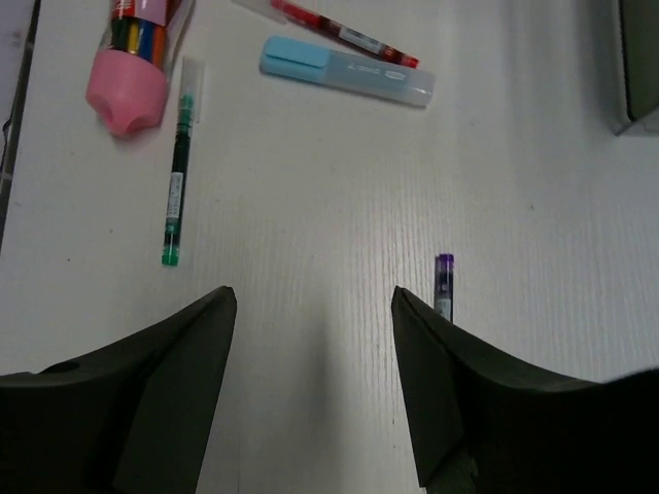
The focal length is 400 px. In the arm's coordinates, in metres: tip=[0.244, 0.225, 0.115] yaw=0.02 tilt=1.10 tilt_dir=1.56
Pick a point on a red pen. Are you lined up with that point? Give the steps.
Red pen: at (319, 23)
Going straight down, the gripper lands at: (310, 314)
Offset right in the image ≈ 0.003 m
Offset up in the image ≈ 0.201 m
Image right, in the arm's axes = (cos(yaw), sin(yaw)) = (cos(0.02), sin(0.02)) = (1.000, 0.020)
Image up, in the arm's axes = (-sin(yaw), cos(yaw)) = (-0.020, 1.000)
Move = offset right × image right + offset up × image up = 0.003 × (1.000, 0.020) + 0.201 × (-0.020, 1.000) = (-0.001, 0.201) m
New position = tip + move = (0.244, 0.225) + (-0.001, 0.201) = (0.243, 0.426) m
Distance to move = √((-0.001)² + 0.201²) = 0.201 m
Lined up (within 0.02 m)? 0.201 ≥ 0.02, so no
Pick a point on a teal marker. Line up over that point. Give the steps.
Teal marker: at (193, 69)
Going straight down, the gripper lands at: (310, 314)
Offset right in the image ≈ -0.084 m
Offset up in the image ≈ 0.167 m
Image right, in the arm's axes = (cos(yaw), sin(yaw)) = (cos(0.02), sin(0.02)) = (1.000, 0.020)
Image up, in the arm's axes = (-sin(yaw), cos(yaw)) = (-0.020, 1.000)
Move = offset right × image right + offset up × image up = -0.084 × (1.000, 0.020) + 0.167 × (-0.020, 1.000) = (-0.087, 0.165) m
New position = tip + move = (0.244, 0.225) + (-0.087, 0.165) = (0.157, 0.390) m
Distance to move = √((-0.087)² + 0.165²) = 0.187 m
Lined up already (within 0.02 m)? 0.187 ≥ 0.02, so no
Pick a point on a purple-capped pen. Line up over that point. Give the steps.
Purple-capped pen: at (445, 259)
Going straight down, the gripper lands at: (310, 314)
Offset right in the image ≈ 0.085 m
Offset up in the image ≈ 0.034 m
Image right, in the arm's axes = (cos(yaw), sin(yaw)) = (cos(0.02), sin(0.02)) = (1.000, 0.020)
Image up, in the arm's axes = (-sin(yaw), cos(yaw)) = (-0.020, 1.000)
Move = offset right × image right + offset up × image up = 0.085 × (1.000, 0.020) + 0.034 × (-0.020, 1.000) = (0.084, 0.036) m
New position = tip + move = (0.244, 0.225) + (0.084, 0.036) = (0.328, 0.261) m
Distance to move = √(0.084² + 0.036²) = 0.091 m
Lined up already (within 0.02 m)? 0.091 ≥ 0.02, so no
